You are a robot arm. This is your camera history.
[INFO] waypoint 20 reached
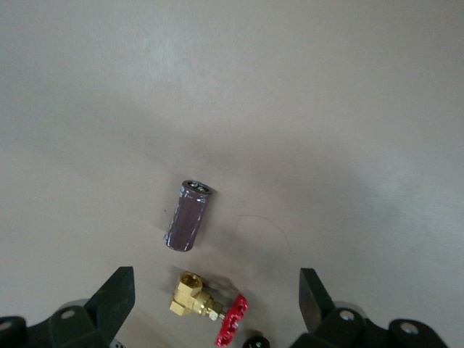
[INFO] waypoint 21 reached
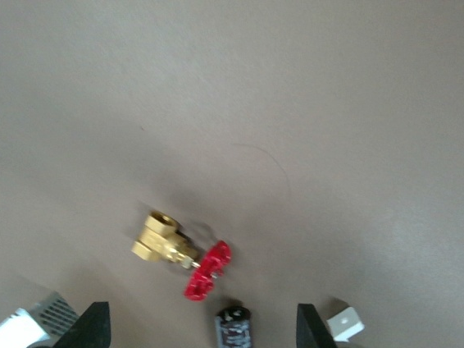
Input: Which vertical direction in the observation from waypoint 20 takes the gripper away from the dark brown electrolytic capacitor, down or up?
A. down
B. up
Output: A.
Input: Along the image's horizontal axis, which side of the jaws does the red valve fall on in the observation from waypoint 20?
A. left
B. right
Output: B.
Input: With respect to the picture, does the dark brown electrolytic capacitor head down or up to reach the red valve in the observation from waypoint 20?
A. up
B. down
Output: B.
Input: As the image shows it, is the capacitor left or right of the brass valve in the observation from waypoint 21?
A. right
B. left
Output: A.
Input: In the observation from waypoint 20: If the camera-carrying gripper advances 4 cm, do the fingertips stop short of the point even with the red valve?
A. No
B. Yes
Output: B.
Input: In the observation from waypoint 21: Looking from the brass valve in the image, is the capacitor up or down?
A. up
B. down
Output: B.
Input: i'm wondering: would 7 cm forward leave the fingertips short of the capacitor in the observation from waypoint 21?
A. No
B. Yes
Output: B.
